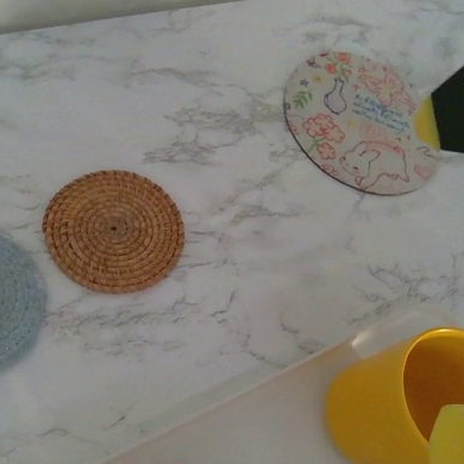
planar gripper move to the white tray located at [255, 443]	right 4.0 cm, then down 18.0 cm
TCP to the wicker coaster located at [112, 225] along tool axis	26.7 cm
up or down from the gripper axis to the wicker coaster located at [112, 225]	down
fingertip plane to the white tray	15.7 cm
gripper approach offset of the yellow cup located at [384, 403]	12.9 cm
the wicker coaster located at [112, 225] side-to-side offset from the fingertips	left 6.7 cm
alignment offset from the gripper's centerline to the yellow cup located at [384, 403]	right 10.6 cm, then down 11.6 cm
